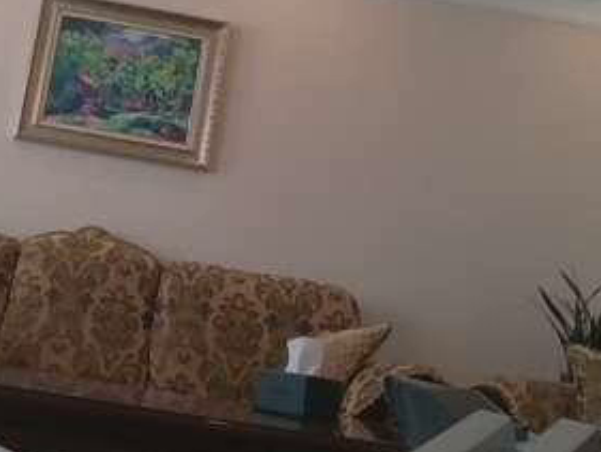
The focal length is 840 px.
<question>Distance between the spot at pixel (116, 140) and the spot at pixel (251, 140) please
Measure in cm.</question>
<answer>Estimated: 54.5 cm.</answer>
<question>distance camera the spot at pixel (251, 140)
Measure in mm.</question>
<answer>About 3397 mm from the camera.</answer>
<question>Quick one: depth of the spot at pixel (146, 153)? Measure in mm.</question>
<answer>3272 mm.</answer>
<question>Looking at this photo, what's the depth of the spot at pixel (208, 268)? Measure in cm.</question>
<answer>302.0 cm from the camera.</answer>
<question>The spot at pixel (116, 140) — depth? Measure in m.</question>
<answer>Around 3.251 m.</answer>
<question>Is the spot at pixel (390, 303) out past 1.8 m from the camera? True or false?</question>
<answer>true</answer>
